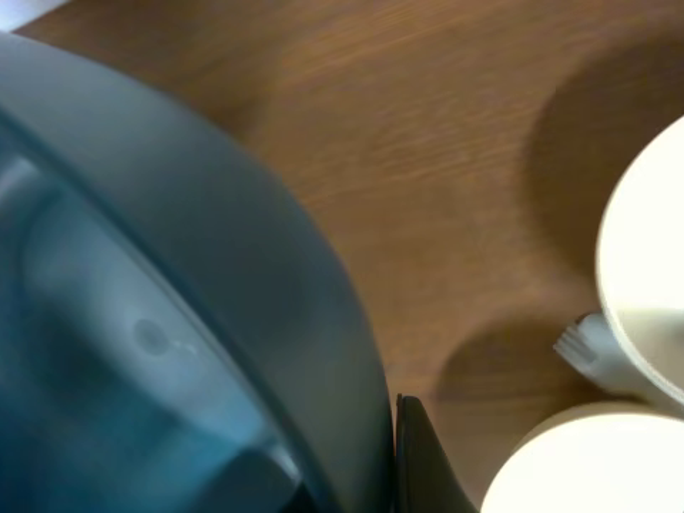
distance from camera to the spot at [406, 228]	33.5 cm
deeper object, the spot at [529, 107] vs the spot at [317, 46]	The spot at [317, 46]
the spot at [401, 348] depth estimate	34.0 cm
estimated 3D distance, the spot at [425, 224] to the spot at [355, 260]	5.9 cm
the spot at [401, 348] ↔ the spot at [317, 46] distance	23.8 cm
